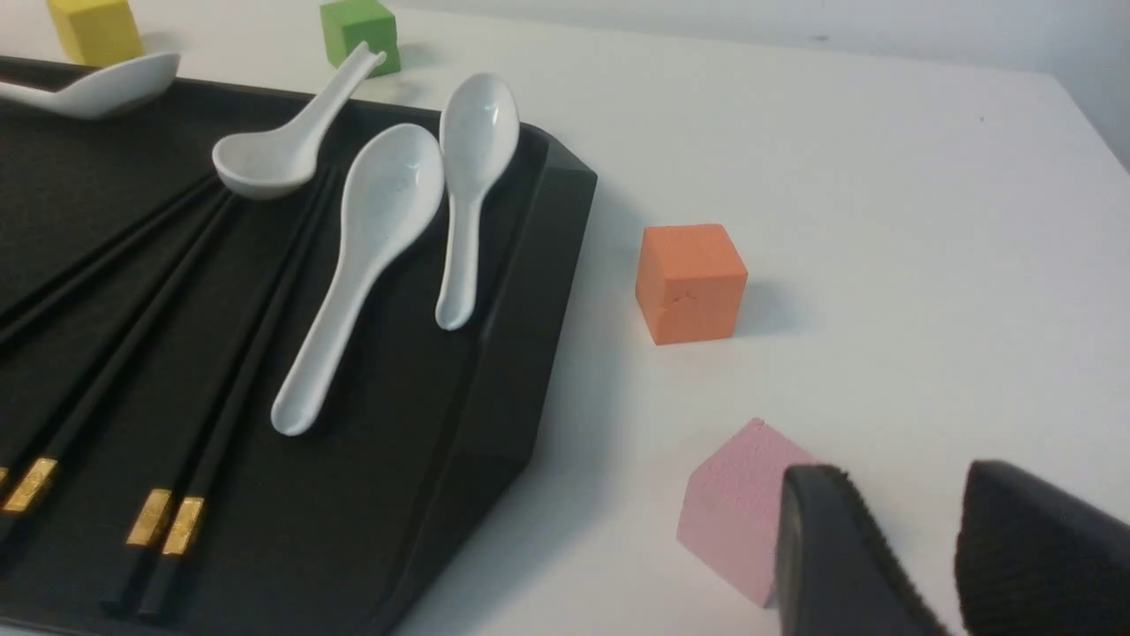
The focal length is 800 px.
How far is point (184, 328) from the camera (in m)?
0.341
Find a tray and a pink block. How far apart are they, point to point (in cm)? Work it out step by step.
Tray: pixel (347, 506), depth ≈ 27.7 cm
Pink block: pixel (731, 502), depth ≈ 23.9 cm
Gap in the image plane ≈ 12.6 cm
Depth gap = 27.7 − 23.9 = 3.8 cm
Total distance = √(gap in the image plane² + depth gap²) = √(12.6² + 3.8²) = 13.2 cm
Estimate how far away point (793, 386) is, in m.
0.326
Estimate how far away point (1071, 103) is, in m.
0.523
